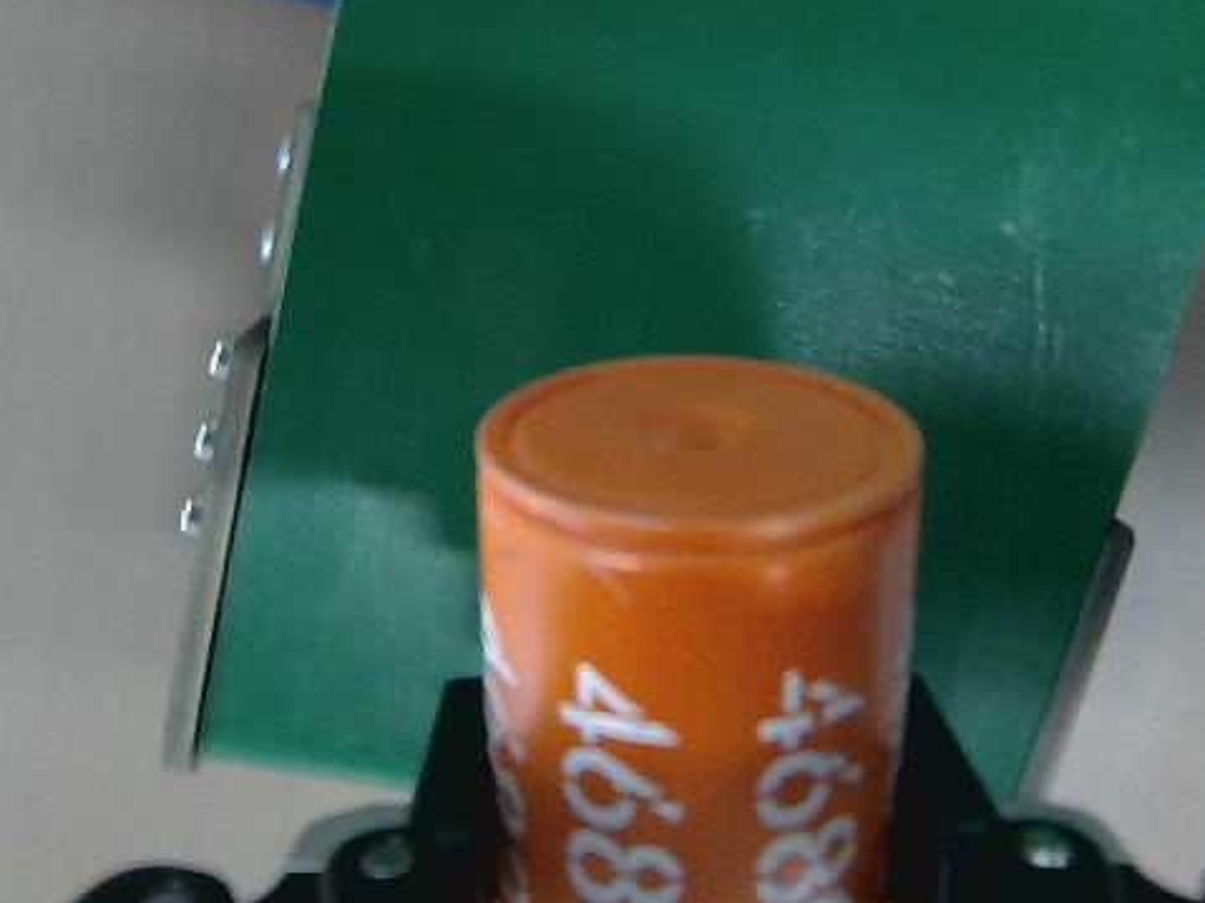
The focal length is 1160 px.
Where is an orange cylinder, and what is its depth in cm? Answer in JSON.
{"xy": [700, 521], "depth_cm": 11.4}
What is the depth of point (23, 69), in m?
0.247
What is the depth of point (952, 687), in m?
0.210
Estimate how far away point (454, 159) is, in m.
0.184
